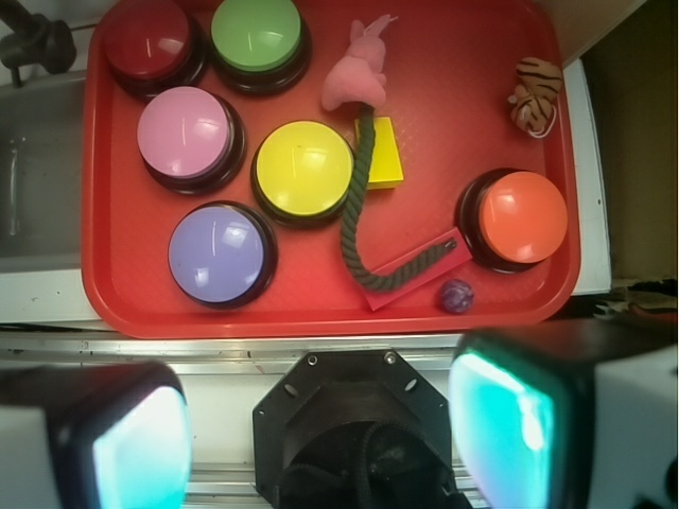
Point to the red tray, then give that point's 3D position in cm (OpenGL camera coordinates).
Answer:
(118, 276), at (-17.8, -1.4, -29.8)

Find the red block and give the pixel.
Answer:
[422,276]

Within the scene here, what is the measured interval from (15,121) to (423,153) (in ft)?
1.29

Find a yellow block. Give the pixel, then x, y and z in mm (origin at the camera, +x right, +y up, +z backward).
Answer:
[384,159], at (50, 81, -282)

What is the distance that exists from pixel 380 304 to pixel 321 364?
0.214 ft

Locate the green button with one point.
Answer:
[256,32]

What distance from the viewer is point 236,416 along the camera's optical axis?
0.29 meters

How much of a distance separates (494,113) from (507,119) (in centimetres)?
1.2

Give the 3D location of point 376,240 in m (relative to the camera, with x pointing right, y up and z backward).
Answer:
(0.045, 0.016, -0.293)

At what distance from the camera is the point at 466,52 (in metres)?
0.30

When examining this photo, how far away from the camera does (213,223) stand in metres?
0.26

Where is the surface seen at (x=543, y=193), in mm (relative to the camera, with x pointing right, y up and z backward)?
(171, 51, -263)

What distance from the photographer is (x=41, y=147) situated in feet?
1.02

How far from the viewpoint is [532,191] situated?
10.35 inches

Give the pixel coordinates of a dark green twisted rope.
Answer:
(352, 223)

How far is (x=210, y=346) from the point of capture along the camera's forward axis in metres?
0.29

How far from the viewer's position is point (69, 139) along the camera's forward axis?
1.022 ft

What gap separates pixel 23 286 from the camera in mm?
305

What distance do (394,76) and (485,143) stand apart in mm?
99
